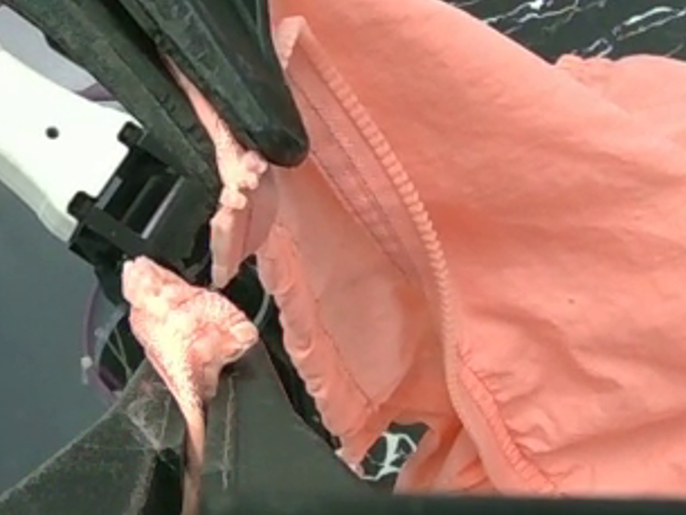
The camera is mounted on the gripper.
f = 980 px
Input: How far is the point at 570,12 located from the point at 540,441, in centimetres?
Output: around 35.0 centimetres
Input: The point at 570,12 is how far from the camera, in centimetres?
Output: around 63.9 centimetres
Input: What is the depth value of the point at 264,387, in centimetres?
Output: around 11.7 centimetres
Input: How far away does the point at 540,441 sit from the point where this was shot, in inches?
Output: around 15.1 inches
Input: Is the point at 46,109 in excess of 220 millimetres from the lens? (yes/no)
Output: yes
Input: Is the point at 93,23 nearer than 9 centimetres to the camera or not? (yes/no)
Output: no
